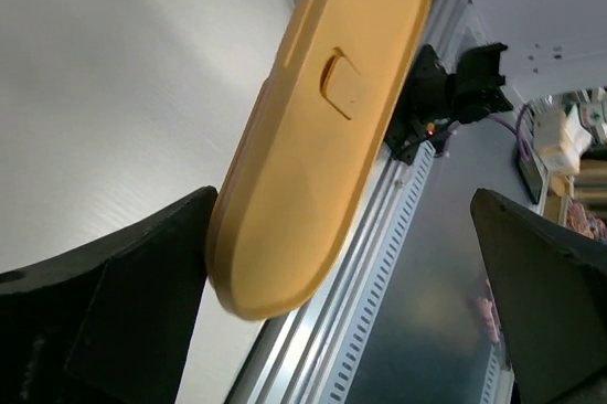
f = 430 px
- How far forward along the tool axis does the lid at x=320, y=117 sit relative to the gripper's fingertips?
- Approx. 39 millimetres
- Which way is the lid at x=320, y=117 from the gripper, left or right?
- Left
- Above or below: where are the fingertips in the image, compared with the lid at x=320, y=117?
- Below
